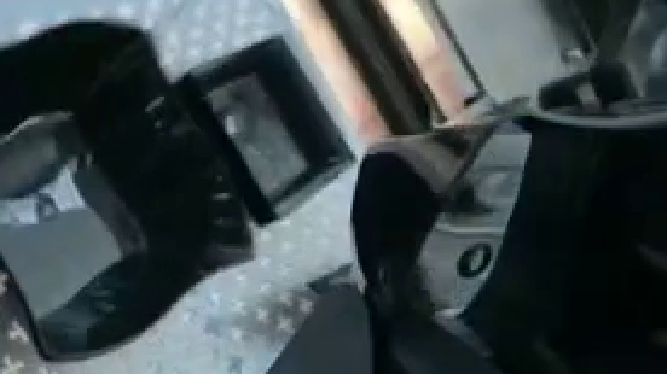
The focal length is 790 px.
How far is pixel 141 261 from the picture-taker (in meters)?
0.243

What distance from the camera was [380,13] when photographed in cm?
76.2

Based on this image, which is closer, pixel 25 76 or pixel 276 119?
pixel 25 76

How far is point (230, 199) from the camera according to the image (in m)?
0.258

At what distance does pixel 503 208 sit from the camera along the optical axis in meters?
0.130

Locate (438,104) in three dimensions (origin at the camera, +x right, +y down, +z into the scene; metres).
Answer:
(0.102, -0.081, 0.774)

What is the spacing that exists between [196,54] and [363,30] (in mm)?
434

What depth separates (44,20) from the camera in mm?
265

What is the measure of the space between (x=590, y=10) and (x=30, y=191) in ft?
2.907

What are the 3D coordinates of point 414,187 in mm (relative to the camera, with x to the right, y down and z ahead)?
(13, 0, 131)

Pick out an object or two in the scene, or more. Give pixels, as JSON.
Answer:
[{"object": "black raised-rim mini plate", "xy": [663, 271]}]

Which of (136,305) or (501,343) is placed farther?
(136,305)

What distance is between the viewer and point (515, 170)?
5.12 inches

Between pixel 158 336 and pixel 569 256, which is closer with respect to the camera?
pixel 569 256

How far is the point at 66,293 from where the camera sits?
8.93 inches

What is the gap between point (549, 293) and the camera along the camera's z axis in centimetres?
13.0

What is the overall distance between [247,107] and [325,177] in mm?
43

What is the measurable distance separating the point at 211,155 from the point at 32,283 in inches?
2.79
